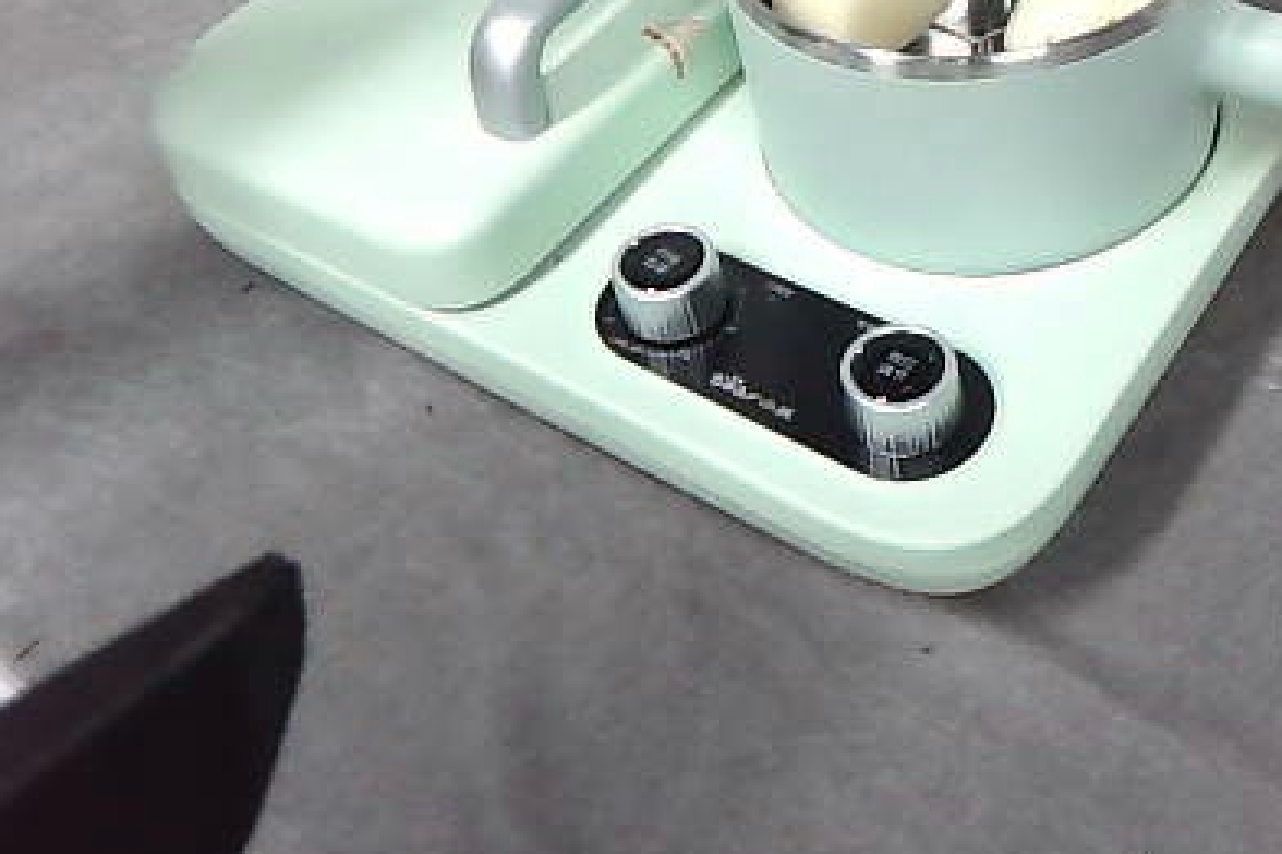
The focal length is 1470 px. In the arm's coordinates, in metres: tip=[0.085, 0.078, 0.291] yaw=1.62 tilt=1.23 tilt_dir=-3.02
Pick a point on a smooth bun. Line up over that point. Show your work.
Smooth bun: pixel (855, 14)
Going straight down, the gripper lands: below the image
Offset right in the image ≈ -0.008 m
Offset up in the image ≈ 0.299 m
Image right, in the arm's axes = (cos(yaw), sin(yaw)) = (cos(1.62), sin(1.62)) = (-0.049, 0.999)
Image up, in the arm's axes = (-sin(yaw), cos(yaw)) = (-0.999, -0.049)
Move = offset right × image right + offset up × image up = -0.008 × (-0.049, 0.999) + 0.299 × (-0.999, -0.049) = (-0.298, -0.023) m
Target = tip + move = (0.085, 0.078) + (-0.298, -0.023) = (-0.213, 0.055) m
Distance to move = √((-0.298)² + (-0.023)²) = 0.299 m
Lined up already (within 0.02 m)? 0.299 ≥ 0.02, so no
